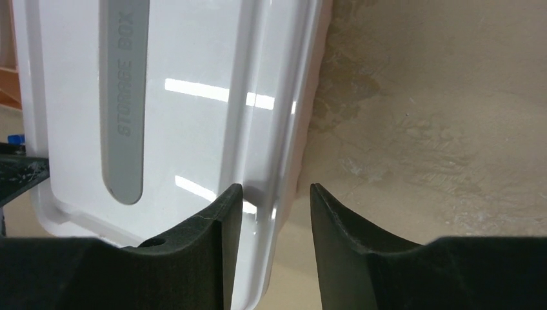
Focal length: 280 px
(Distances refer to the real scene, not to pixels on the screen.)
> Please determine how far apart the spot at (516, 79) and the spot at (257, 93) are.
220 mm
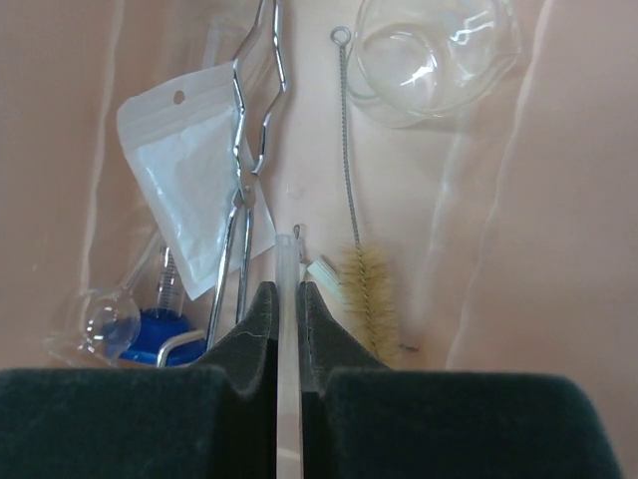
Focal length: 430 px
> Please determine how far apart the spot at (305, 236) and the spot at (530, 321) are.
138 mm
